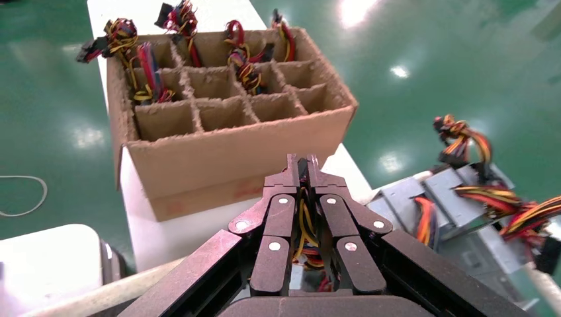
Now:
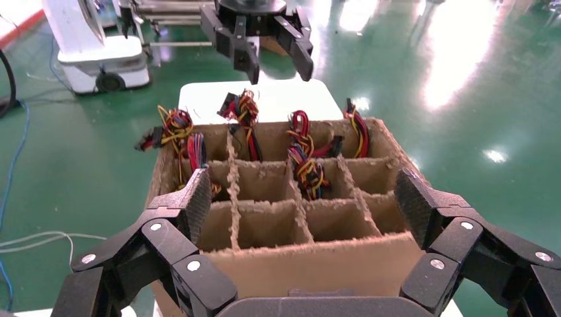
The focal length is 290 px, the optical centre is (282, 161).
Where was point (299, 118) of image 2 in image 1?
[234, 28]
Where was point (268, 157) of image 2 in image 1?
[210, 64]
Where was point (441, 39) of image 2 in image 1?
out of view
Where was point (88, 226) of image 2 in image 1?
[1, 168]
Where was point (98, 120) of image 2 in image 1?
out of view
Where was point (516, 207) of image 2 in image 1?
[410, 111]
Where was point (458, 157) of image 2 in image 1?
[368, 71]
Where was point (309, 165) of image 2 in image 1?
[249, 68]
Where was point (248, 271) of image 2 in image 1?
[214, 148]
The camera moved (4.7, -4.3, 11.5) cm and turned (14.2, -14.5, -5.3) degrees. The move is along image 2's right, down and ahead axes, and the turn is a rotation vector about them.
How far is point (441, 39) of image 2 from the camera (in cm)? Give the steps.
Match in image 1: out of view, so can't triangulate
Depth by eye ~ 375.3 cm
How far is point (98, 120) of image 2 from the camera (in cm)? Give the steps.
Match in image 1: out of view, so can't triangulate
Depth by eye ~ 210.4 cm
